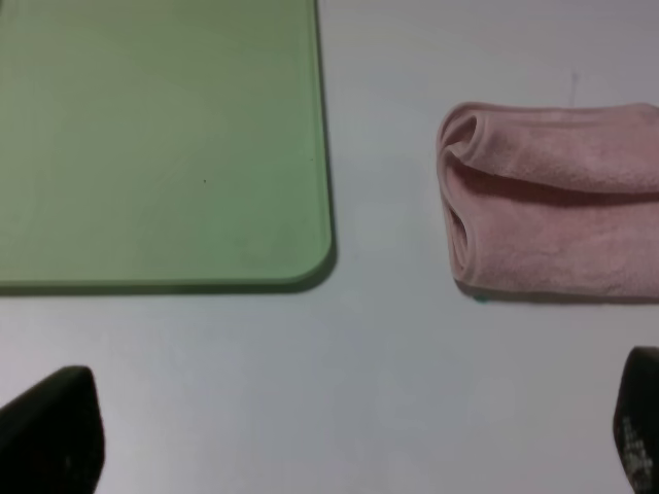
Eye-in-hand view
Tell me how far into the scene point (198,347) sits, measured from the camera. (Unit: cm) Answer in JSON.
Answer:
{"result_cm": 38.5}
What depth does the camera see point (585,424) at (cm)? Answer in JSON.
Answer:
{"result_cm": 37.8}
Depth estimate for point (224,96), please. (Unit: cm) Answer in JSON.
Answer:
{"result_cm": 49.6}
